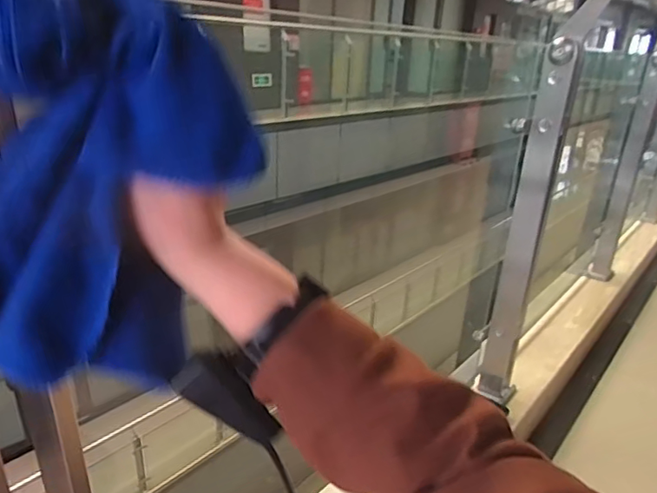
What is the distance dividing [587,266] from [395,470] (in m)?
1.98

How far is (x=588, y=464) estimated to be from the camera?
162.2cm

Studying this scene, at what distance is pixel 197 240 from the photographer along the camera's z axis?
0.29 meters

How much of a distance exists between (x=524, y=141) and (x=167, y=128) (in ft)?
3.18

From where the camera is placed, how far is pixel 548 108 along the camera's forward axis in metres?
1.07

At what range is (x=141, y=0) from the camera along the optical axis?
0.28 metres

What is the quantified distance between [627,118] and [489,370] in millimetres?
1132

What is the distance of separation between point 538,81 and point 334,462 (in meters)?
0.99

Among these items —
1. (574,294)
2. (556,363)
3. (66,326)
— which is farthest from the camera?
(574,294)

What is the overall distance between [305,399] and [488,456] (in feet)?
0.34

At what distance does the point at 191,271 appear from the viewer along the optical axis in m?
0.30

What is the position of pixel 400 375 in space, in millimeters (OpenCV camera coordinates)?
(41, 74, 297)

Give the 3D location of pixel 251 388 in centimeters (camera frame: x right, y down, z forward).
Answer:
(-4.6, 8.5, 30.9)

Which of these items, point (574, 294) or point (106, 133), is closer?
point (106, 133)

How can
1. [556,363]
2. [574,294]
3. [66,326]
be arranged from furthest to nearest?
[574,294] → [556,363] → [66,326]

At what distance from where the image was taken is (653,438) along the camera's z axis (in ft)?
4.90

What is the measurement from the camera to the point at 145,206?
0.28m

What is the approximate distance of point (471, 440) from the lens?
27.9 centimetres

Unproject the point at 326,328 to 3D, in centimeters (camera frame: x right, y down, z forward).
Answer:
(-0.1, 4.7, 29.9)

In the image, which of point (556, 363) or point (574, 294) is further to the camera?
point (574, 294)

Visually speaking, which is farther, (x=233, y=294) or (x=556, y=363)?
(x=556, y=363)

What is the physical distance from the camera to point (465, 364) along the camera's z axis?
1.30m

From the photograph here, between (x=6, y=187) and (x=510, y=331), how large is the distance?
1.19 m
